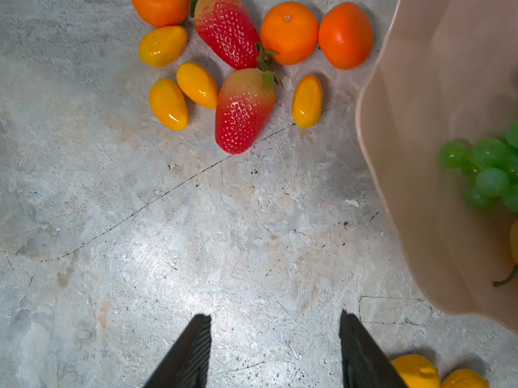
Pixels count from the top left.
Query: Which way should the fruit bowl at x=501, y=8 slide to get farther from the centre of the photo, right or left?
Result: Right
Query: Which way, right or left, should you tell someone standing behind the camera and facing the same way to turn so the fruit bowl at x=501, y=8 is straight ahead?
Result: Right
